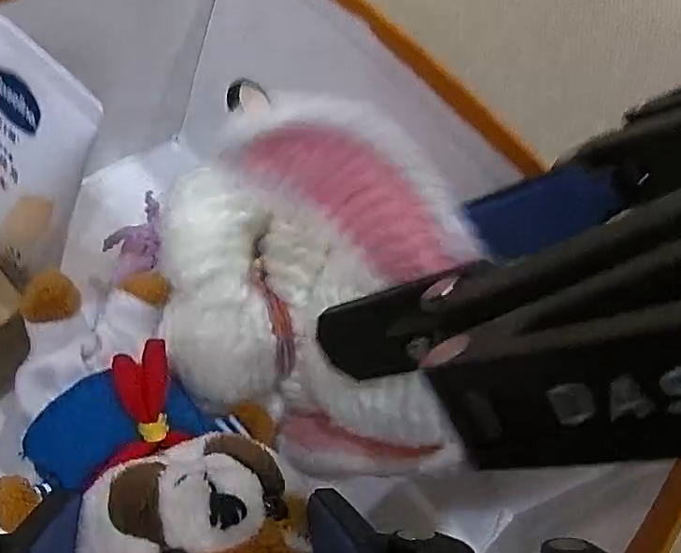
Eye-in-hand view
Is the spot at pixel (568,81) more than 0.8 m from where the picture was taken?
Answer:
No
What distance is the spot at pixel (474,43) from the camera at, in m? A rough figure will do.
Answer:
0.35
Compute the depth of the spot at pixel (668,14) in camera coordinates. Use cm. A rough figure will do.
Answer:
30
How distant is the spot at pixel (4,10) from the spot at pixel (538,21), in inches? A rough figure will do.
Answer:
10
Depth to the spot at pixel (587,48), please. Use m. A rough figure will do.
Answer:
0.32
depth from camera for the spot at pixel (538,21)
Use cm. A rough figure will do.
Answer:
33
